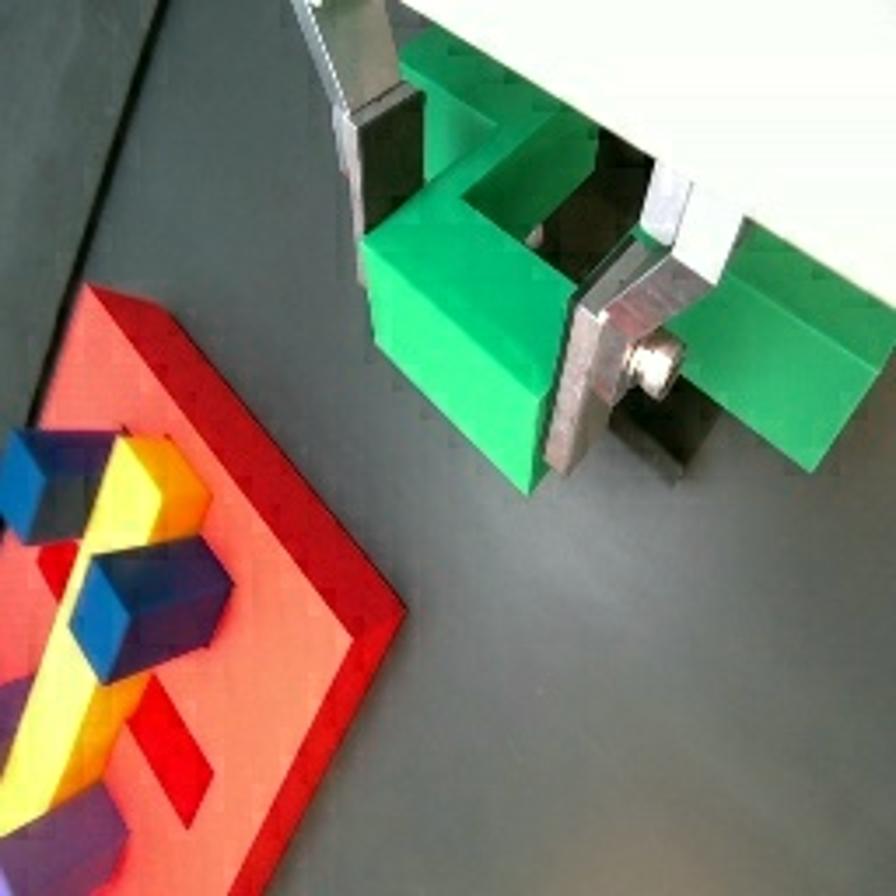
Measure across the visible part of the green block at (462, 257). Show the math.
Real size ≈ 5.3 cm
Endpoints: (366, 242), (553, 272)
Size in the image = sqrt((553 - 366)^2 + (272 - 242)^2) = 189 px
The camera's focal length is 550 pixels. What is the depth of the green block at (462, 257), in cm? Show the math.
Depth = focal length * real size / size in the image = 550 * 5.3 / 189 = 15.4 cm
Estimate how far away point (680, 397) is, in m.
0.228
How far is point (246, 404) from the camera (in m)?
0.337
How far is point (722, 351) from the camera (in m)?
0.158
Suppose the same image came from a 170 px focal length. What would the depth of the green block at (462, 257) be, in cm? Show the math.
Depth = focal length * real size / size in the image = 170 * 5.3 / 189 = 4.8 cm
